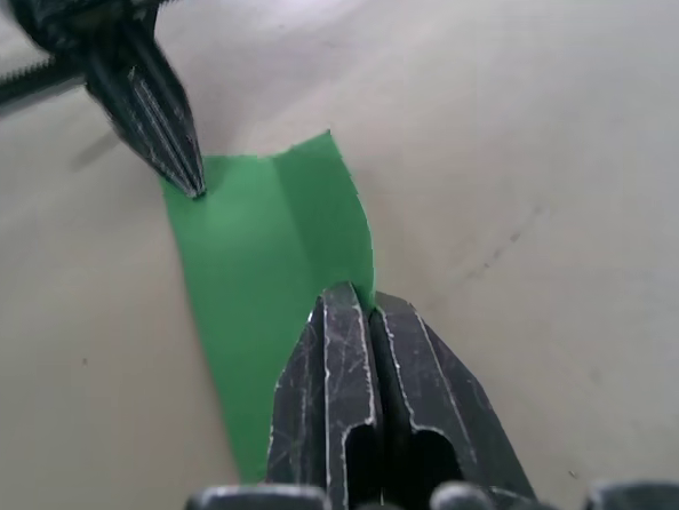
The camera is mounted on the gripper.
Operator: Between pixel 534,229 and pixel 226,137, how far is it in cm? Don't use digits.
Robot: Thirteen centimetres
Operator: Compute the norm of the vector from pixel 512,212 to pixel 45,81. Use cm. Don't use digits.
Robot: Eighteen centimetres
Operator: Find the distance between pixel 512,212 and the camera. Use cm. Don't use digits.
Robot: Fourteen centimetres
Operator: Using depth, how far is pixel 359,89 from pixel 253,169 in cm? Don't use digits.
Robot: Six centimetres
